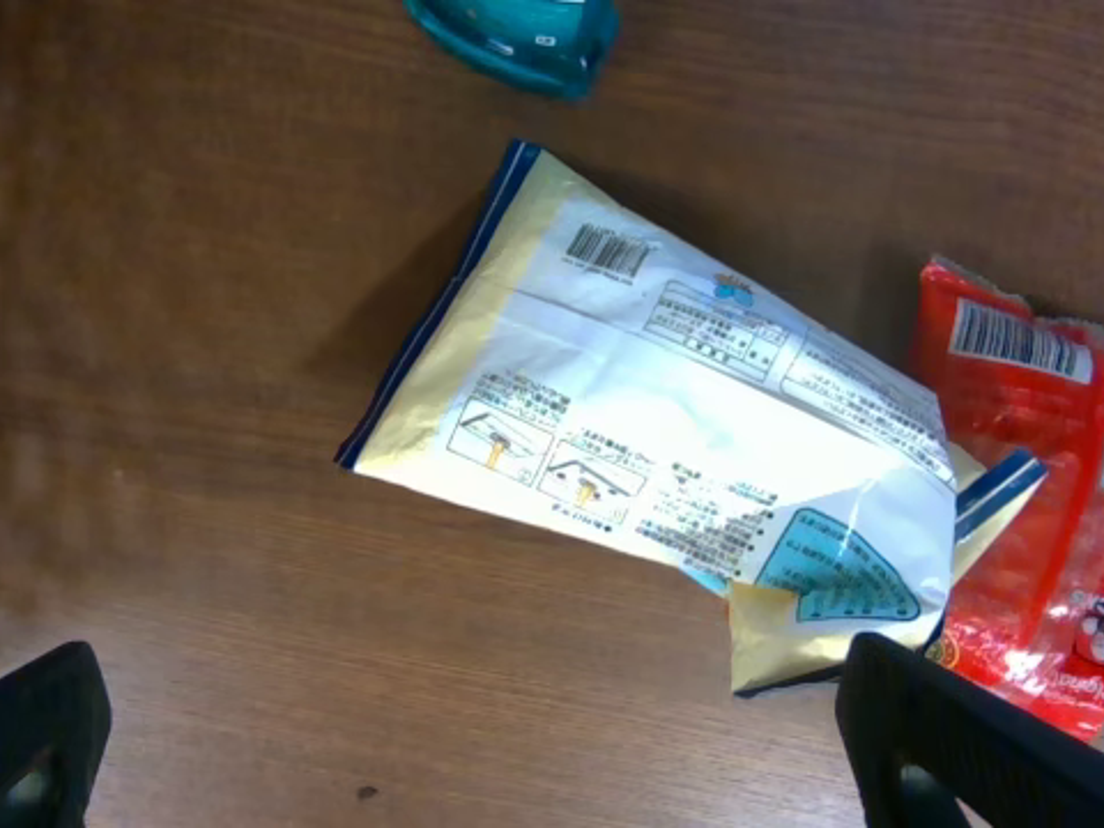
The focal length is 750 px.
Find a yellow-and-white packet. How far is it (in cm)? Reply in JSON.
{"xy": [663, 438], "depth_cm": 24.0}
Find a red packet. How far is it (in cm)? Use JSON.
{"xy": [1052, 507], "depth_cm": 24.6}
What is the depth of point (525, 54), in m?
0.265
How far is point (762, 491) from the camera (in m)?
0.237
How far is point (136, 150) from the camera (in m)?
0.289
